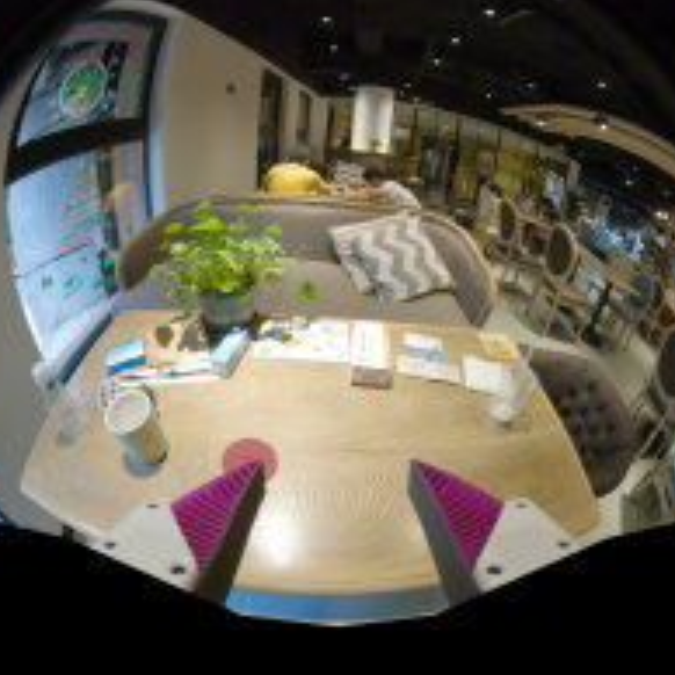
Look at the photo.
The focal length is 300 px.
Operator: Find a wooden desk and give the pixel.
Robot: (332,450)
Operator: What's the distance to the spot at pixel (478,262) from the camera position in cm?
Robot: approximately 126.8 cm
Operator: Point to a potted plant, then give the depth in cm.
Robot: (220,269), 56.4 cm
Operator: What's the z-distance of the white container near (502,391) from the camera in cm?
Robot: approximately 52.0 cm
